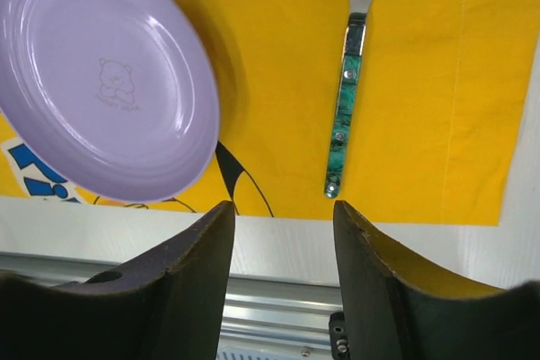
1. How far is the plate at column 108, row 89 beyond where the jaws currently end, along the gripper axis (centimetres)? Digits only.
14.6
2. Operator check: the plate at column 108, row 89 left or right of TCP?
left
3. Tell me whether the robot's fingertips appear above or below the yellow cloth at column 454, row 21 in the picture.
Below.
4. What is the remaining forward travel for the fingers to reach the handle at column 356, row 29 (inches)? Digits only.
4.8
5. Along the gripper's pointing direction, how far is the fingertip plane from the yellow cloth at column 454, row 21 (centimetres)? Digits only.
11.7
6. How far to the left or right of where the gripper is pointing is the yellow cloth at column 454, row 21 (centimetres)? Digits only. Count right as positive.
10.1
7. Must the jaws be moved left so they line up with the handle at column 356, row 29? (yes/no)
No.
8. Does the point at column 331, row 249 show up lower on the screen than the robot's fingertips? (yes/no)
Yes.
